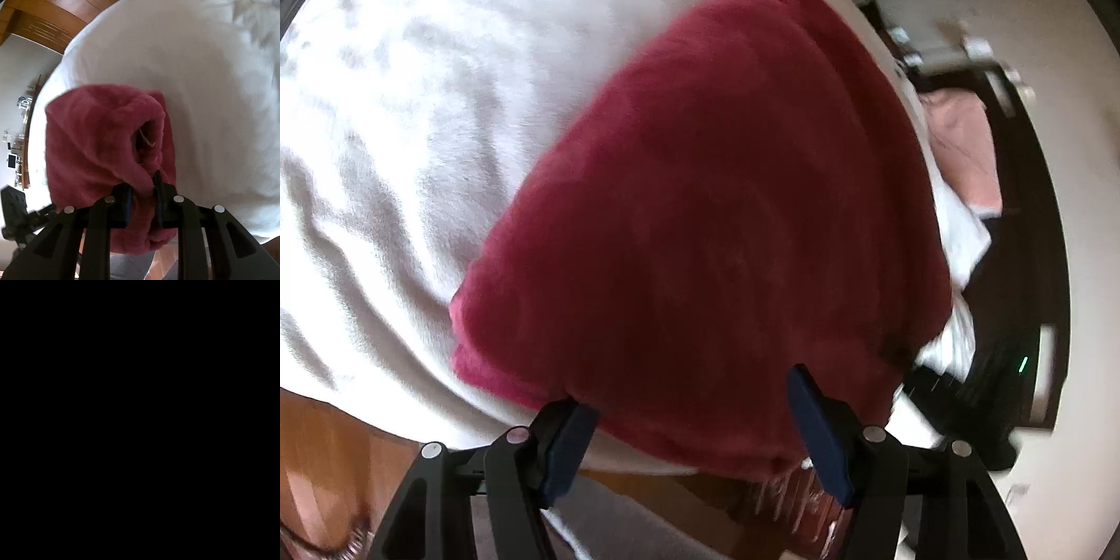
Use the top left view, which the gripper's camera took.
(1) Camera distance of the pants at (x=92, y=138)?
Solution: 101mm
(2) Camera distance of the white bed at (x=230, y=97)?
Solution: 125mm
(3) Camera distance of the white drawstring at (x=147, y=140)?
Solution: 115mm
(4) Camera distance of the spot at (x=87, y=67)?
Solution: 309mm
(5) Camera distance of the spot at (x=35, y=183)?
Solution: 609mm
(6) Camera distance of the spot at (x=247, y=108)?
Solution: 112mm
